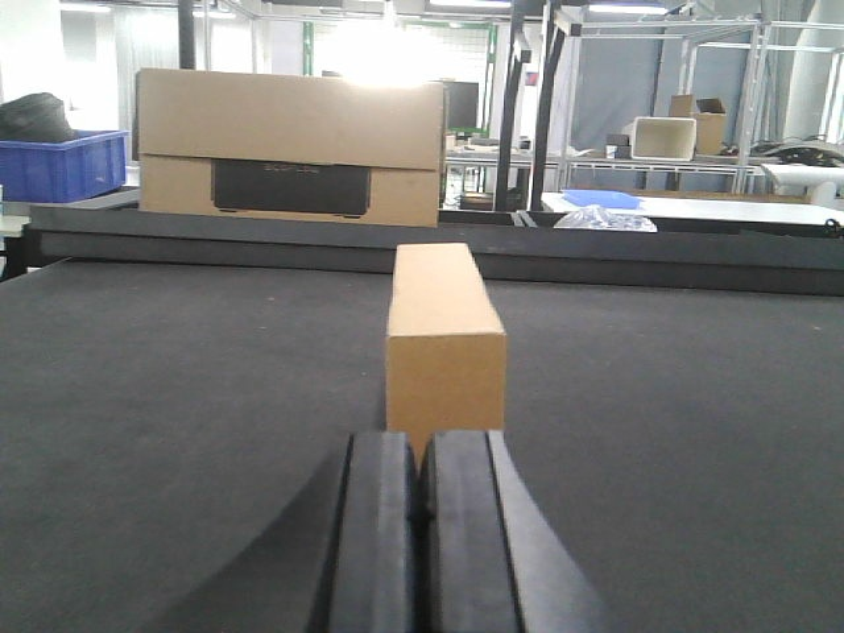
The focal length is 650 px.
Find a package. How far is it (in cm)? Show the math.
Position in the image: (232, 144)
Endpoints: (141, 139), (441, 155)
Apparent size = sqrt((441 - 141)**2 + (155 - 139)**2) = 300 px
Real size ~ 46.2 cm
Depth = focal length * real size / apparent size = 650 * 46.2 / 300 = 100.1 cm
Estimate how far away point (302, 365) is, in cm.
64.8
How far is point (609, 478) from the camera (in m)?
0.464
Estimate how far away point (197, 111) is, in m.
1.000
